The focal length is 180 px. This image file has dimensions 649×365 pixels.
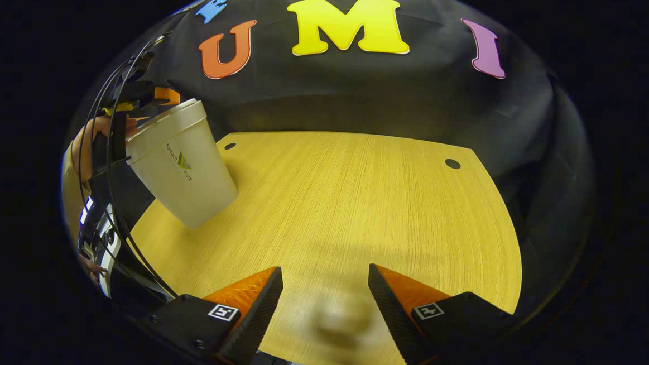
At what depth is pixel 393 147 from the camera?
51.7cm

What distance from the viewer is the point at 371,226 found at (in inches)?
12.37

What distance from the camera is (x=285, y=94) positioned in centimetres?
52.6

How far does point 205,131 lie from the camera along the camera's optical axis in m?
0.273

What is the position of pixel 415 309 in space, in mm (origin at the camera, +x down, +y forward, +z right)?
(77, 63, 49)

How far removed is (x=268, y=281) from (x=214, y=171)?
0.999 ft

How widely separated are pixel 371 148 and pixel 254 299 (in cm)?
52.1

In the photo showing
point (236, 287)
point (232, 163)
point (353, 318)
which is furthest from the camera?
point (232, 163)

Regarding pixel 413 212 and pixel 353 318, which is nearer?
pixel 353 318

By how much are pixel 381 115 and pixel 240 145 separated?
1.742 ft

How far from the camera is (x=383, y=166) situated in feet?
1.477

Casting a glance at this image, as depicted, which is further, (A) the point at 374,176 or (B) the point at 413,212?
(A) the point at 374,176

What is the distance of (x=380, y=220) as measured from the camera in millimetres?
321

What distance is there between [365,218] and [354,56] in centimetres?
48.7

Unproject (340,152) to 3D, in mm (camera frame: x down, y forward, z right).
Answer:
(-102, 519, 48)

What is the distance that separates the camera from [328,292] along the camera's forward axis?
0.736 feet

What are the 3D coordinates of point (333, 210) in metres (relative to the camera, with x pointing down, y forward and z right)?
(0.064, 0.353, 0.019)

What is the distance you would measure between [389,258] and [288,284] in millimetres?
174

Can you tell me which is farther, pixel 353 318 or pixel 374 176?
pixel 374 176

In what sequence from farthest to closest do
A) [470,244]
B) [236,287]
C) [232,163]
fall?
[232,163] → [470,244] → [236,287]

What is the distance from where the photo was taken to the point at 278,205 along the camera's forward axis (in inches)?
14.88

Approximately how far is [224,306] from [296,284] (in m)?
0.203

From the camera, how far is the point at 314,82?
47.6 centimetres
